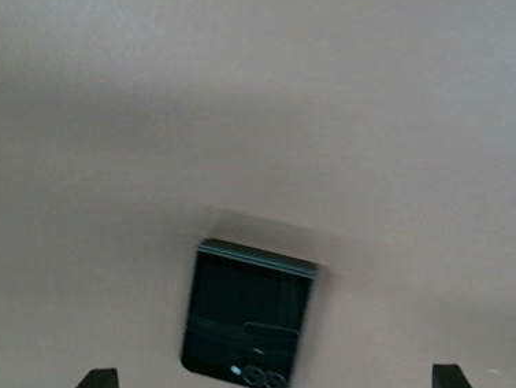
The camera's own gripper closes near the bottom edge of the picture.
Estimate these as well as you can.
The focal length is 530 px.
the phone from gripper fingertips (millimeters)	151
